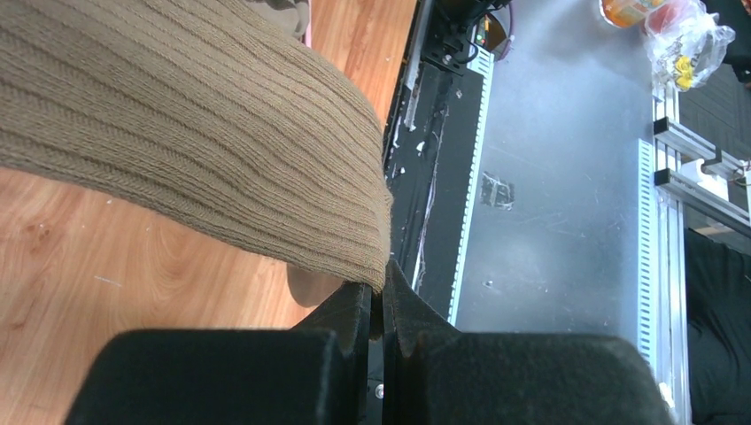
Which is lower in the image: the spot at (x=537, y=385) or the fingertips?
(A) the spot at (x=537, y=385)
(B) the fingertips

A

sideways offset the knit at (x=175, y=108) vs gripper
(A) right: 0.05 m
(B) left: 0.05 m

B

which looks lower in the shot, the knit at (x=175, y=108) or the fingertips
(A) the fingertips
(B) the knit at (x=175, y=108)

A

